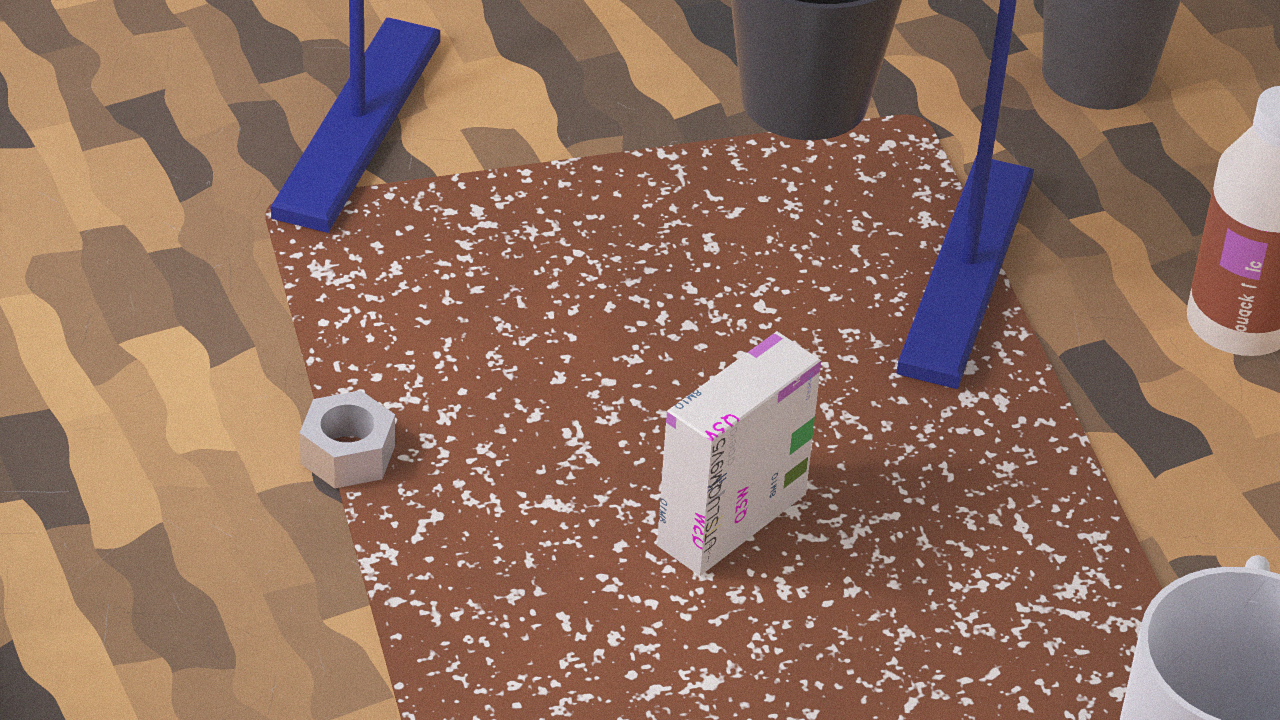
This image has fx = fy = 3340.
How far does the box at 737,452 sit from the mug at 1210,648, in metres?
About 0.22 m
I want to know how far the box is from the camera. Report lengths in metres.
About 1.45 m
What width must the gripper clear to close on the nut, in metres?
About 0.04 m
